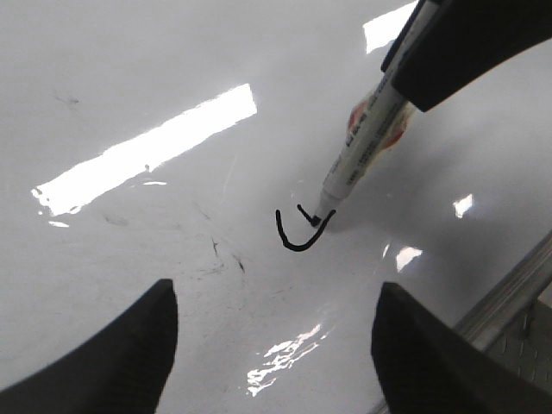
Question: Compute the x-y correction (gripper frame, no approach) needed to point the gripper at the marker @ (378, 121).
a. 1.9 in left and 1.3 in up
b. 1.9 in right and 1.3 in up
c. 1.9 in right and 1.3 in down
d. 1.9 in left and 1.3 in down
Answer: b

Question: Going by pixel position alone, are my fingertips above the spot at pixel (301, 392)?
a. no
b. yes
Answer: b

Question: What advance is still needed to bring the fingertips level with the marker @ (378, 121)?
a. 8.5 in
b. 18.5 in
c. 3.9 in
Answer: c

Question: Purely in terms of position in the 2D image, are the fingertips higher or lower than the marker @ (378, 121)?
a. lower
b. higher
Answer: a

